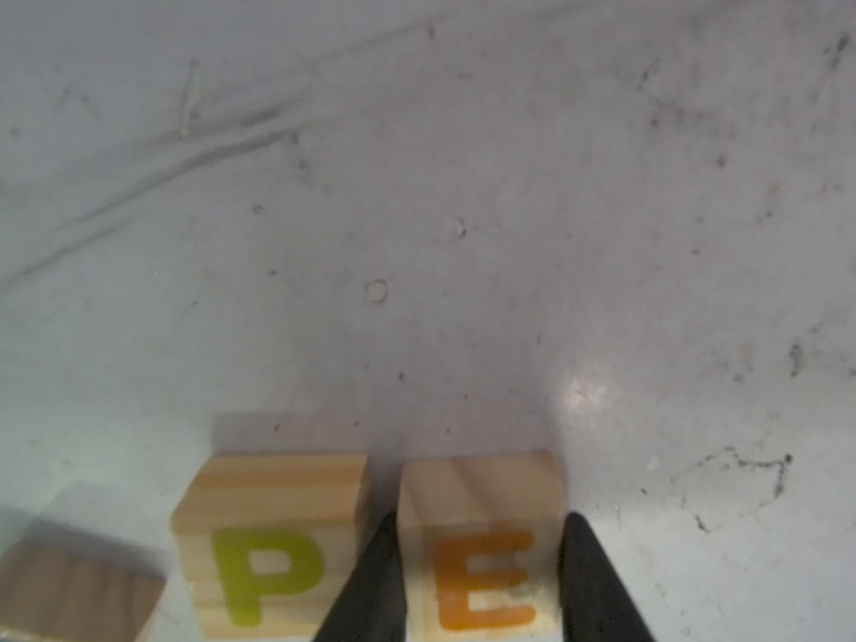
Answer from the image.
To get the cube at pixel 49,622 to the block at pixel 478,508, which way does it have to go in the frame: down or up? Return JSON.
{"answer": "up"}

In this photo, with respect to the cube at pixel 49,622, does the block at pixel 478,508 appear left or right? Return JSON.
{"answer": "right"}

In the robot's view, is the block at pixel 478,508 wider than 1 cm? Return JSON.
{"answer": true}

